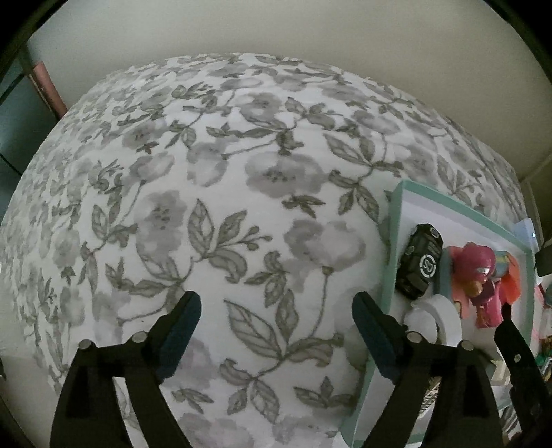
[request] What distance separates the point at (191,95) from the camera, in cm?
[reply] Approximately 26.1cm.
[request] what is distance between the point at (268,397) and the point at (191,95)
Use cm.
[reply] Around 39.3cm.
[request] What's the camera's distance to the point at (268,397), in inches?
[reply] Somewhere near 5.2in.
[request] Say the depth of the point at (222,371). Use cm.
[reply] Estimated at 13.9cm.
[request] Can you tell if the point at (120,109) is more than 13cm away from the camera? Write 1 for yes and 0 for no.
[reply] 1
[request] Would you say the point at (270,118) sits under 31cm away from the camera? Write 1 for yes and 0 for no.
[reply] 1
